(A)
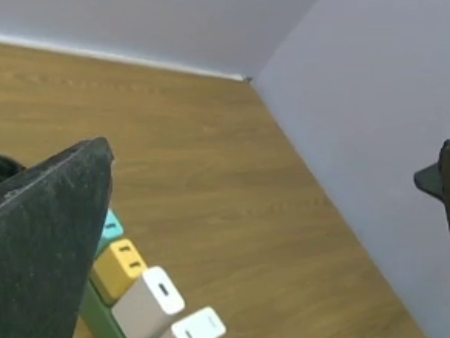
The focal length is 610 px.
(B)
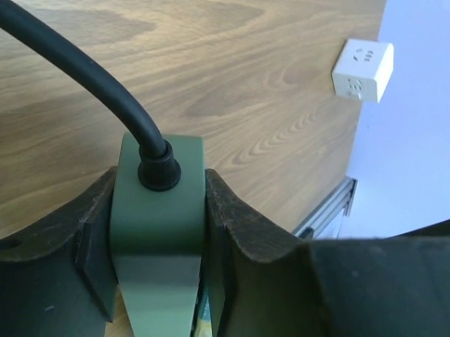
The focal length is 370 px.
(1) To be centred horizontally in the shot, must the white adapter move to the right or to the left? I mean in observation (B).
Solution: left
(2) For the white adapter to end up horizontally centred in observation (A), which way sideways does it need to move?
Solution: right
